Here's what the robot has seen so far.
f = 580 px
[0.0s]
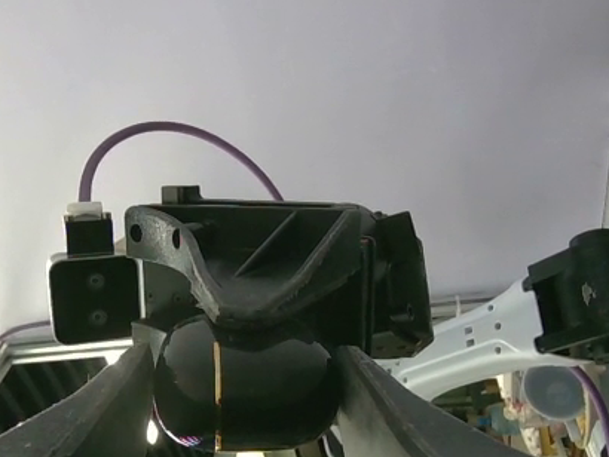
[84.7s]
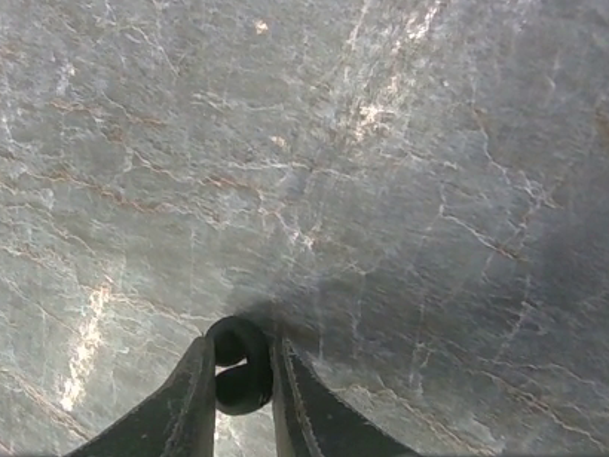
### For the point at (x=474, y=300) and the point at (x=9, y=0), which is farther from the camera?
The point at (x=9, y=0)

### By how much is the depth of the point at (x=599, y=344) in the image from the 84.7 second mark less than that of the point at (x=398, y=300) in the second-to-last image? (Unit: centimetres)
23.0 cm

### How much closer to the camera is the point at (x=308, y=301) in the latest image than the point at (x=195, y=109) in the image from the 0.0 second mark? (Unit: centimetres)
54.3 cm

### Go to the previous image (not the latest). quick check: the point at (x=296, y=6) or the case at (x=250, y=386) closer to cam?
The case at (x=250, y=386)

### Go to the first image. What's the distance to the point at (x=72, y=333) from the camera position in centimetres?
Roughly 26.4 cm

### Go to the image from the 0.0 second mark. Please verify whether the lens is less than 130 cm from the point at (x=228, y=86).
Yes

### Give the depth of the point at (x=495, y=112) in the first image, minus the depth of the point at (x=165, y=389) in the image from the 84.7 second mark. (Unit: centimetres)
57.7 cm

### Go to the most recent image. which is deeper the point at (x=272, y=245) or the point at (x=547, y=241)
The point at (x=272, y=245)

